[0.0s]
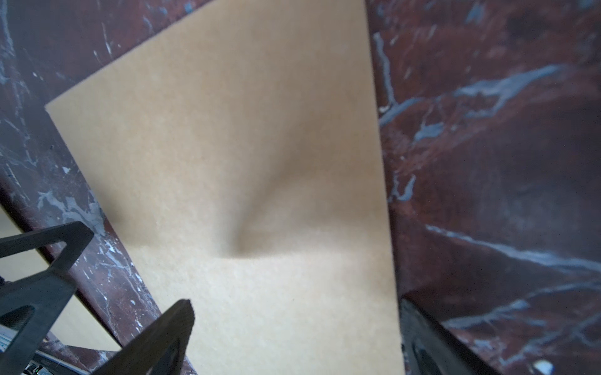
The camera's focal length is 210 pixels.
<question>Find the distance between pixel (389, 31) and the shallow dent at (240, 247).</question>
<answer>10.5 cm</answer>
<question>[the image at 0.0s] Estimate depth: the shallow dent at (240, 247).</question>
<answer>11.3 cm</answer>
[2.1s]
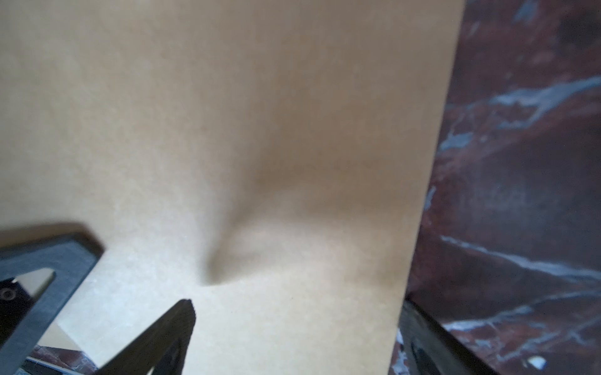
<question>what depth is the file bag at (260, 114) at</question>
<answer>7.1 cm</answer>
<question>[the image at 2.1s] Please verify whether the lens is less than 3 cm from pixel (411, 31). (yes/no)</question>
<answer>no</answer>
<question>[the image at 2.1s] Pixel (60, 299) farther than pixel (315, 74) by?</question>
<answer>2.9 cm</answer>
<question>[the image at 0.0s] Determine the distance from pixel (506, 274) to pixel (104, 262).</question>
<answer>25.7 cm</answer>
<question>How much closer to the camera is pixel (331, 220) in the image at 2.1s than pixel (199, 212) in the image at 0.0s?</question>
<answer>3.4 cm</answer>
